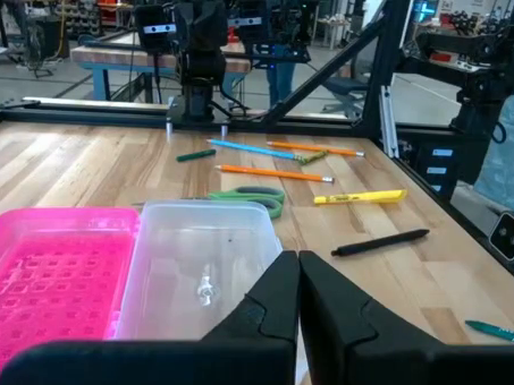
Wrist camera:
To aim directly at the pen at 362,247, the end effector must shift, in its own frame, down.
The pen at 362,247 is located 32.4cm from the end effector's fingertips.
